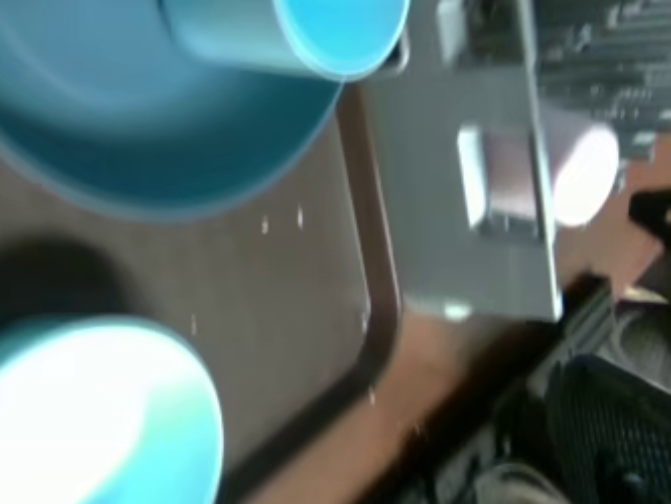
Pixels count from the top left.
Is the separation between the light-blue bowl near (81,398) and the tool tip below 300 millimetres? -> yes
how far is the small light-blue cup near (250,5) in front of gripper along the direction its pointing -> approximately 0.159 metres
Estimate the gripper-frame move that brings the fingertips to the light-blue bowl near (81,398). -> 0.065 metres to the left / 0.136 metres down / 0.129 metres forward
